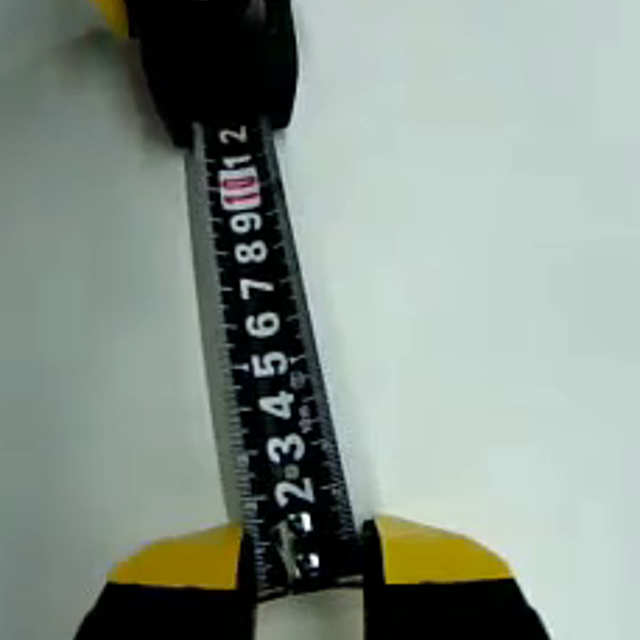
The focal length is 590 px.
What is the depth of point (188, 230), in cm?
16.8
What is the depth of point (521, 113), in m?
0.19
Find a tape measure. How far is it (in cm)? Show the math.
Location: (280, 442)
Edges: (212, 369), (313, 347)
Apparent span = sqrt((313 - 212)^2 + (369 - 347)^2) = 103 px
Actual span ≈ 2.4 cm
Depth = focal length * actual span / apparent span = 590 * 2.4 / 103 = 13.7 cm
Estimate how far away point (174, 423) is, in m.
0.14
